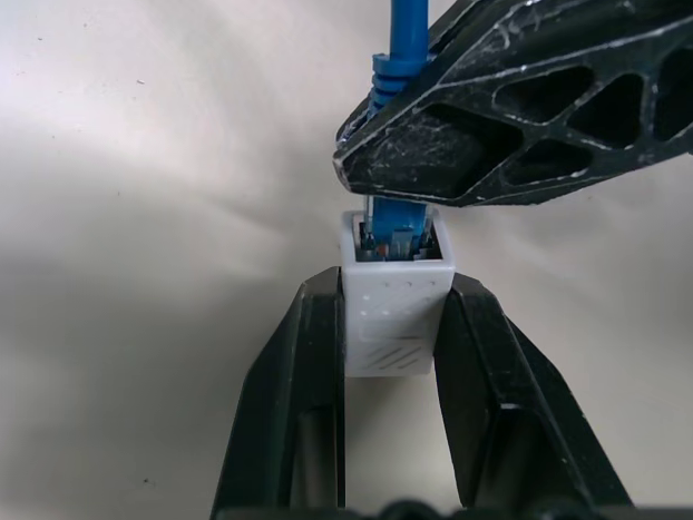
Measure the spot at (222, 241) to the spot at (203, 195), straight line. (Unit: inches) 0.5 in
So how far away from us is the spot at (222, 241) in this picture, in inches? 4.4 in
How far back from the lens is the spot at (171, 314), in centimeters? 10.2 cm
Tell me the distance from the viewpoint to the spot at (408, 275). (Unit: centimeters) 8.0 cm
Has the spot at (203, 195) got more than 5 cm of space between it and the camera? yes
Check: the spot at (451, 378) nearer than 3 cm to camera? no
